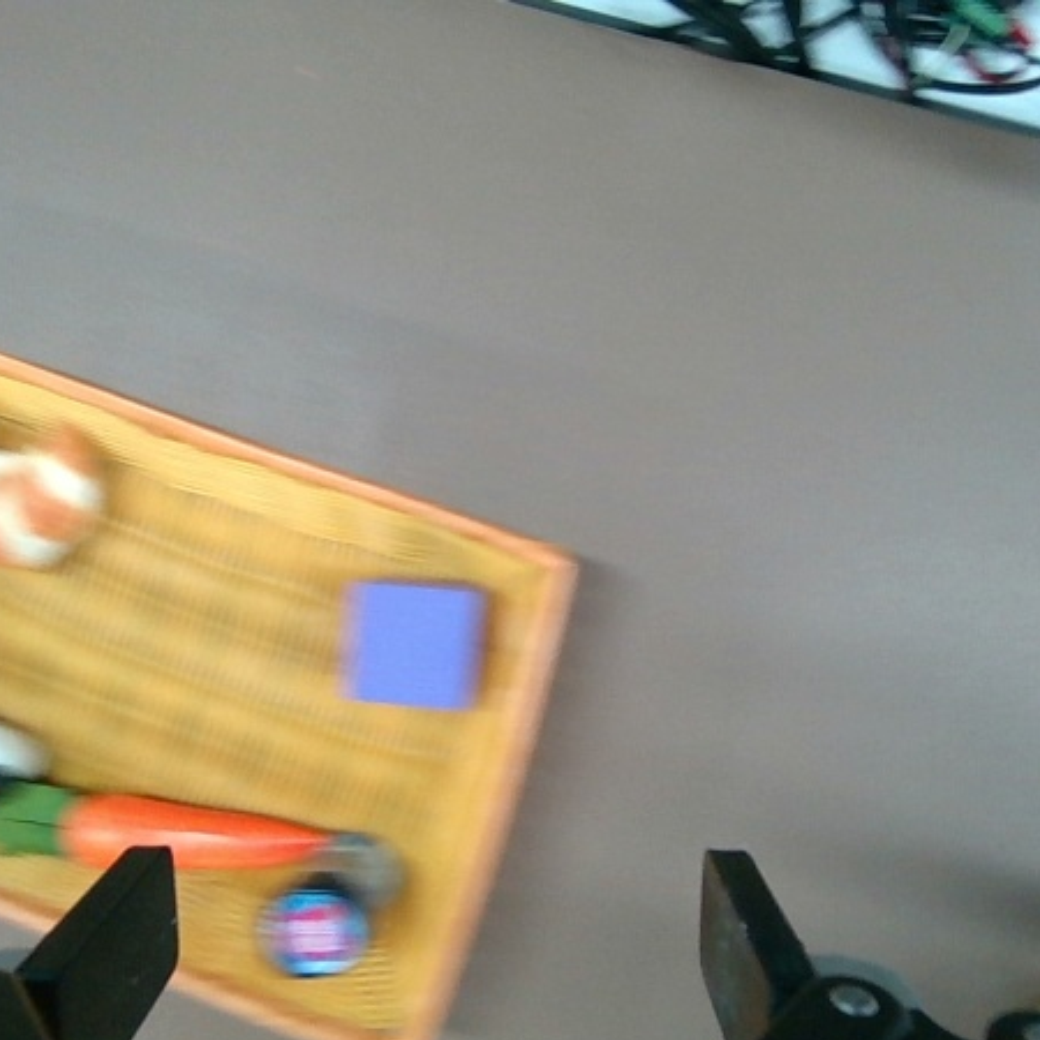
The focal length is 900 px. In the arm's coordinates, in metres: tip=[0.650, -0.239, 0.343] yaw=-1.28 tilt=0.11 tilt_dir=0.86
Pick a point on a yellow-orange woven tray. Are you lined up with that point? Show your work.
Yellow-orange woven tray: at (523, 694)
Where the gripper would land: (509, 688)
Gap right in the image ≈ 0.007 m
Gap up in the image ≈ -0.002 m
Image right, in the arm's axes = (cos(yaw), sin(yaw)) = (cos(-1.28), sin(-1.28)) = (0.287, -0.958)
Image up, in the arm's axes = (-sin(yaw), cos(yaw)) = (0.958, 0.287)
Move = gap right · image right + gap up · image up = 0.007 · (0.287, -0.958) + (-0.002) · (0.958, 0.287) = (0.000, -0.007) m
Goal = tip + move = (0.650, -0.239) + (0.000, -0.007) = (0.650, -0.246) m
Length of the move = √(0.000² + (-0.007)²) = 0.007 m
Lined up (within 0.02 m)? 0.007 < 0.02, so yes
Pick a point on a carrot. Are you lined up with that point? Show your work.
Carrot: at (188, 828)
Where the gripper would land: (509, 688)
Gap right in the image ≈ -0.184 m
Gap up in the image ≈ -0.081 m
Image right, in the arm's axes = (cos(yaw), sin(yaw)) = (cos(-1.28), sin(-1.28)) = (0.287, -0.958)
Image up, in the arm's axes = (-sin(yaw), cos(yaw)) = (0.958, 0.287)
Move = gap right · image right + gap up · image up = -0.184 · (0.287, -0.958) + (-0.081) · (0.958, 0.287) = (-0.130, 0.153) m
Goal = tip + move = (0.650, -0.239) + (-0.130, 0.153) = (0.520, -0.086) m
Length of the move = √((-0.130)² + 0.153²) = 0.201 m
Lined up (within 0.02 m)? 0.201 ≥ 0.02, so no
